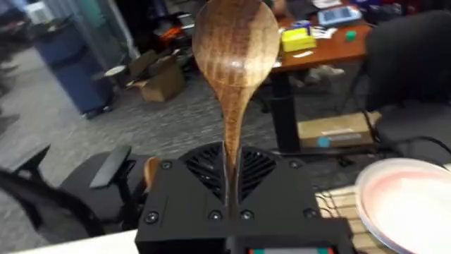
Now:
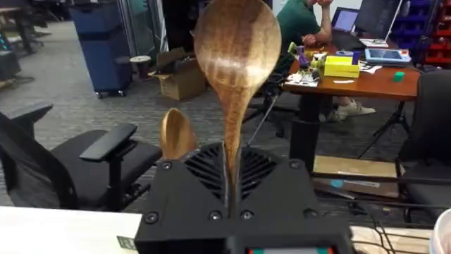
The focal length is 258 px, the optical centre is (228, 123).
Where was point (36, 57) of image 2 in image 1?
[13, 94]
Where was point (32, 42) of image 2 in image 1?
[4, 80]
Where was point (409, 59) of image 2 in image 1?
[358, 15]
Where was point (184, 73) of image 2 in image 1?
[161, 75]
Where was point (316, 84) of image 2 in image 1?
[280, 63]
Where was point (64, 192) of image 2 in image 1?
[86, 218]
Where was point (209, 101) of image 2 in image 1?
[193, 95]
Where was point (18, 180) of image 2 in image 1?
[42, 218]
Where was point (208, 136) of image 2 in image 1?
[201, 129]
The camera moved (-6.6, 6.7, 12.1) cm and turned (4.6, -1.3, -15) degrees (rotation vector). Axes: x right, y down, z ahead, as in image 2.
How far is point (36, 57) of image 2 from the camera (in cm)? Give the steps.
In image 1: (13, 94)
Lens distortion: small
Without the rotation = (13, 94) rotated by (-4.6, 1.3, 15) degrees = (37, 63)
Parallax in y = 63 - 57 = 6 px, too small to triangulate
Depth: about 503.1 cm
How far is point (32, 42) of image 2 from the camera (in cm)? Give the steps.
In image 1: (4, 80)
Lens distortion: small
Without the rotation = (4, 80) rotated by (-4.6, 1.3, 15) degrees = (33, 48)
Parallax in y = 48 - 42 = 6 px, too small to triangulate
Depth: about 489.7 cm
